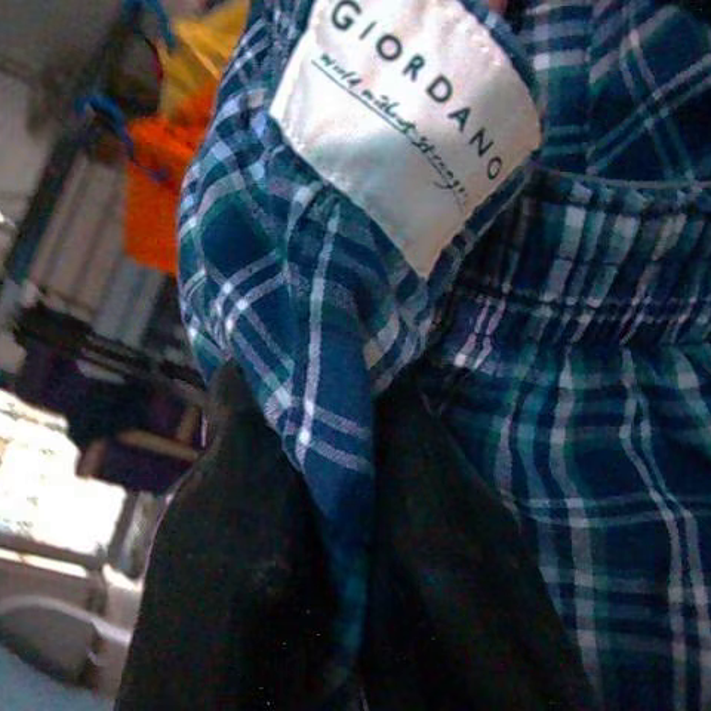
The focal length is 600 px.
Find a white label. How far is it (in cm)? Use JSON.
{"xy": [408, 110], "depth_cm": 6.8}
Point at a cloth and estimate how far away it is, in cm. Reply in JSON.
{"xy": [335, 371], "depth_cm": 6.4}
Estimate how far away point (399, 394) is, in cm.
7.0
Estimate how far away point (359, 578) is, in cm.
6.1
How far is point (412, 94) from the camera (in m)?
0.07
